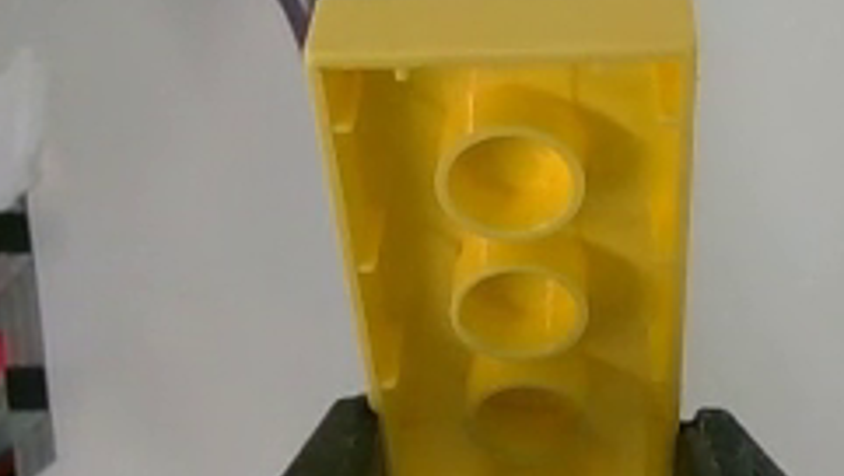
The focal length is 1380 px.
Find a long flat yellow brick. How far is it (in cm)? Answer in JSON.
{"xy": [506, 253], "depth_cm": 12.6}
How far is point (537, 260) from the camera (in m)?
0.126
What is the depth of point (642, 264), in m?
0.128
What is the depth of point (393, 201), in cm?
12.5
